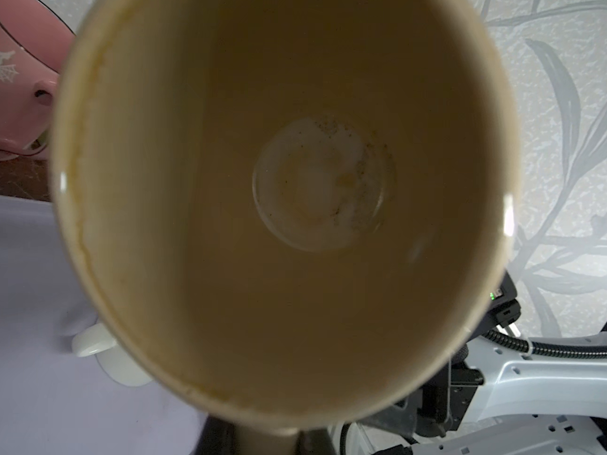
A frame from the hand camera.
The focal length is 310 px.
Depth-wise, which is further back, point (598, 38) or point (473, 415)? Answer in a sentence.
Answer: Comparing how far point (598, 38) and point (473, 415) are from the camera, the farther is point (598, 38).
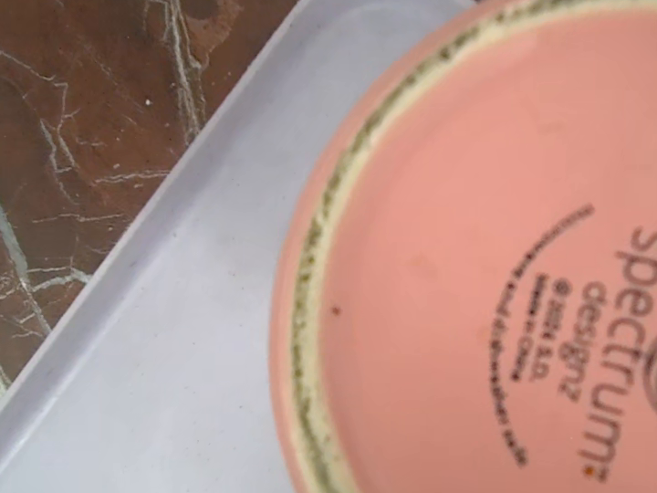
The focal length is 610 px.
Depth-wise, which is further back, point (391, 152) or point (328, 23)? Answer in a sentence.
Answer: Comparing how far point (391, 152) and point (328, 23) are from the camera, the farther is point (328, 23).
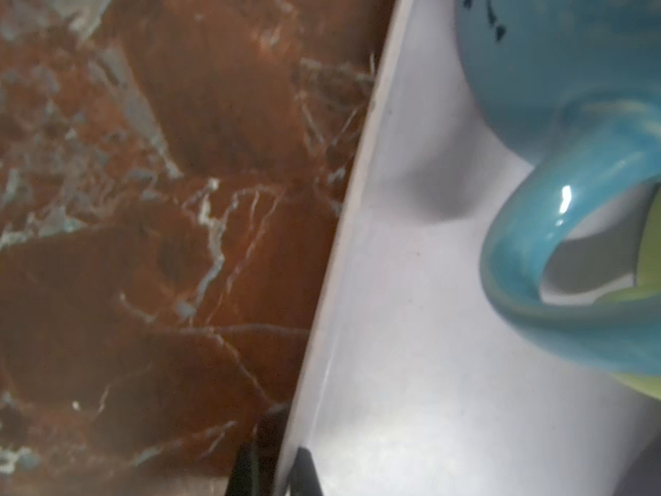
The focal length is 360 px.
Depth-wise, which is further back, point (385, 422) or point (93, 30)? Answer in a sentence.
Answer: Comparing how far point (385, 422) and point (93, 30) are from the camera, the farther is point (385, 422).
